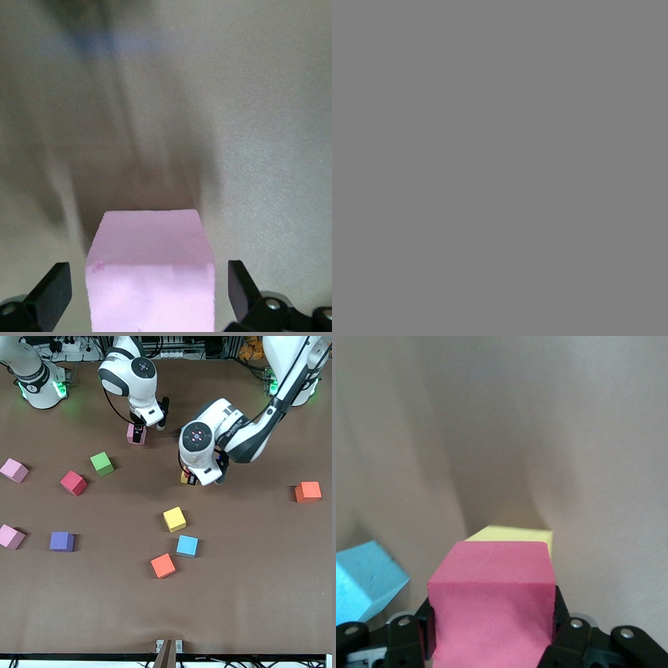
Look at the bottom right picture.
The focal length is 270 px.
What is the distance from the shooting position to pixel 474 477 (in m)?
0.263

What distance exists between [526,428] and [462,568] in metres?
0.153

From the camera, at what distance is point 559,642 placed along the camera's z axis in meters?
0.095

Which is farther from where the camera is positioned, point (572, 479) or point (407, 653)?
point (572, 479)

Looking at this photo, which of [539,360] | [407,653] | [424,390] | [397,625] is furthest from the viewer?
[424,390]

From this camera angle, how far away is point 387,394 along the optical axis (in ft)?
0.922

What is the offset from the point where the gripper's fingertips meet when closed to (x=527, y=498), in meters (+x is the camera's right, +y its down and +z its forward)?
(0.027, -0.067, 0.086)

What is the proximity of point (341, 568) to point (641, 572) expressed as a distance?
10.80 inches

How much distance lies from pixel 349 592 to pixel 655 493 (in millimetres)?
288

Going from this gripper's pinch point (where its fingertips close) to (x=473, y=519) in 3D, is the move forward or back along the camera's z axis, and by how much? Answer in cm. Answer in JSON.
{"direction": "forward", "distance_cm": 10.5}

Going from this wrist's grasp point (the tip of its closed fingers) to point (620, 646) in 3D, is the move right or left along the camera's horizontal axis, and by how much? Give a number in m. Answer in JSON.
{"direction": "right", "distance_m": 0.047}

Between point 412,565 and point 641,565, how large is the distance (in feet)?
0.762

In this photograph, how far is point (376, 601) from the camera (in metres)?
0.256

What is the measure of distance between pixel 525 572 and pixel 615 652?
0.160 feet

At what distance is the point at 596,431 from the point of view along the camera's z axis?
0.224 m

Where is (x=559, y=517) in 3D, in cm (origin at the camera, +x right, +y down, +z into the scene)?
(5.3, 1.4, 24.2)

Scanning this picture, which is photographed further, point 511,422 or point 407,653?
point 511,422

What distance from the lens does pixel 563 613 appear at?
12.3 cm

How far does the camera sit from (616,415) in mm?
217

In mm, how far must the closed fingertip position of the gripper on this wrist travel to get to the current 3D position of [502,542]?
39

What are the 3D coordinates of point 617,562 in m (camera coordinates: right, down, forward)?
(0.102, 0.054, 0.232)

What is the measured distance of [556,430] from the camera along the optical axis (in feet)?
0.767

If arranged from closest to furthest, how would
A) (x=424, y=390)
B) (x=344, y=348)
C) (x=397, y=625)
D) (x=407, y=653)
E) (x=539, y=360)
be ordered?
(x=407, y=653) → (x=397, y=625) → (x=539, y=360) → (x=424, y=390) → (x=344, y=348)

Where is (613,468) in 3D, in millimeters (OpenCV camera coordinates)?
(95, -28, 223)

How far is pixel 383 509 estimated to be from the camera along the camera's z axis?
30.1 cm

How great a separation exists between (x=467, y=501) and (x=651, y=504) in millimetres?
166

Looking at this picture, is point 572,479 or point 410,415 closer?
point 572,479
